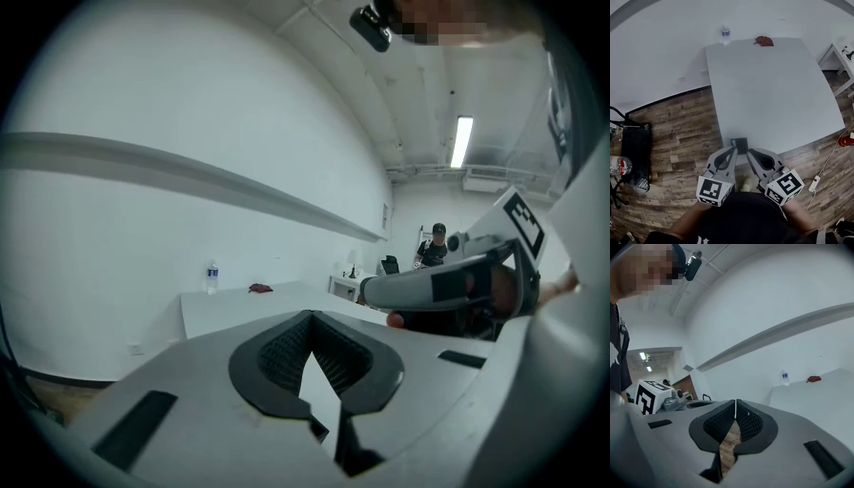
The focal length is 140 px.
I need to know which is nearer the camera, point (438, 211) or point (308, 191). Point (308, 191)
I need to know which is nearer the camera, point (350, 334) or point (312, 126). Point (350, 334)
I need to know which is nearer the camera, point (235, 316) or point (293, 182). Point (235, 316)
